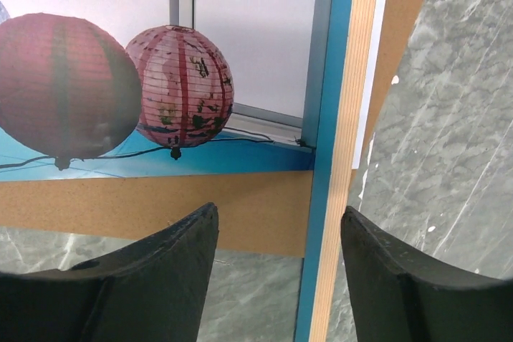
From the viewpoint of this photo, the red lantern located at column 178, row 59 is 6.0 inches away.
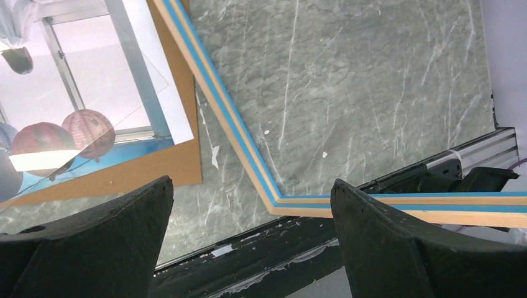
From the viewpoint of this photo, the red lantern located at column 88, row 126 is 12.7 inches away.
